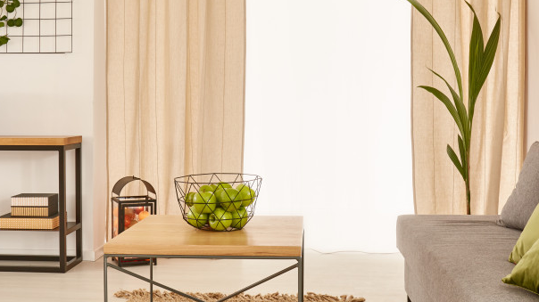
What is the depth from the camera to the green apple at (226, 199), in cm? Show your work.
Opposite edges: (216, 199), (242, 199)
Physical size across the view: about 8.5 cm
Size in pixels = 242 - 216 = 26 px
Focal length: about 620 px
Distance from the camera = focal length * physical size / size in pixels = 620 * 8.5 / 26 = 202.7 cm
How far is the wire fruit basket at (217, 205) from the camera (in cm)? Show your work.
Opposite edges: (174, 187), (260, 187)
Physical size across the view: about 28.5 cm
Size in pixels = 260 - 174 = 86 px
Distance from the camera = focal length * physical size / size in pixels = 620 * 28.5 / 86 = 205.5 cm
